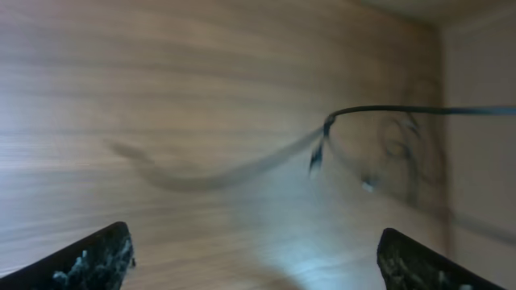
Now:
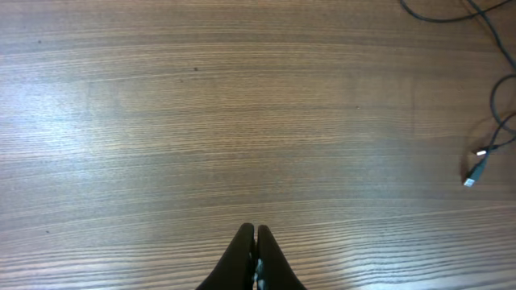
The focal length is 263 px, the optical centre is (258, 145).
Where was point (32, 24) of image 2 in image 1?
[43, 37]
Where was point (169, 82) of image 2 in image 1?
[175, 105]
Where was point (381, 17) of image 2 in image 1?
[324, 71]
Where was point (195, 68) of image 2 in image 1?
[196, 95]
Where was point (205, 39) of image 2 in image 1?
[205, 72]
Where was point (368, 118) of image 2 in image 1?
[315, 141]
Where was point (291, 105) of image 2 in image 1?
[266, 130]
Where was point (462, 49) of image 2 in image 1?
[367, 98]
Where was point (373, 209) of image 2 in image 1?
[316, 206]
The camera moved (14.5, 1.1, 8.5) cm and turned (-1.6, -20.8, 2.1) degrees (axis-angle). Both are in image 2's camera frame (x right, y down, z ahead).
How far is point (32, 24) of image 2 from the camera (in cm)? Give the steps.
Same point in image 1: (43, 37)
Lens distortion: small
Corrected for the turn = (43, 37) rotated by (1.6, 20.8, -2.1) degrees = (166, 54)
Shift in x = 166 - 32 = 134 px
Pixels from centre = 166 - 258 = -92 px
Depth = (focal length * move right - pixels from centre * move ahead) / shift = (263 * 14.5 - (-92) * 8.5) / 134 = (3813.5 - (-782)) / 134 = 4595.5 / 134 = 34.3 cm
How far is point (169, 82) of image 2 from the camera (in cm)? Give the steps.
Same point in image 1: (175, 105)
Lens distortion: small
Corrected for the turn = (175, 105) rotated by (1.6, 20.8, -2.1) degrees = (271, 101)
Shift in x = 271 - 169 = 102 px
Pixels from centre = 271 - 258 = 13 px
Depth = (focal length * move right - pixels from centre * move ahead) / shift = (263 * 14.5 - 13 * 8.5) / 102 = (3813.5 - 110.5) / 102 = 3703 / 102 = 36.3 cm
